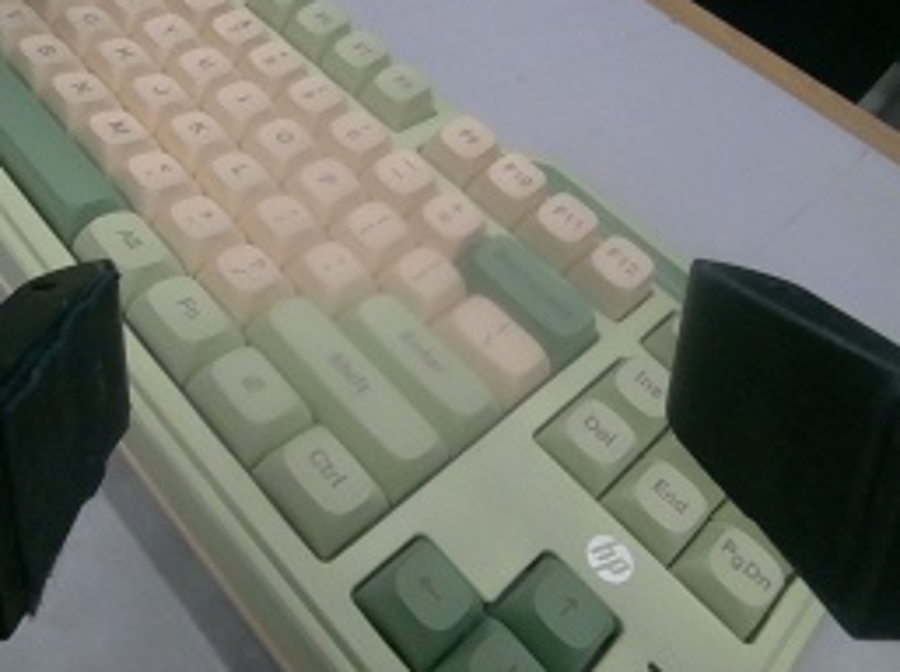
camera range to the Ctrl key at 320,488:
14.6 cm
the keyboard at 428,484 depth estimate:
15.9 cm
the Ctrl key at 320,488 est. width:
2.1 cm
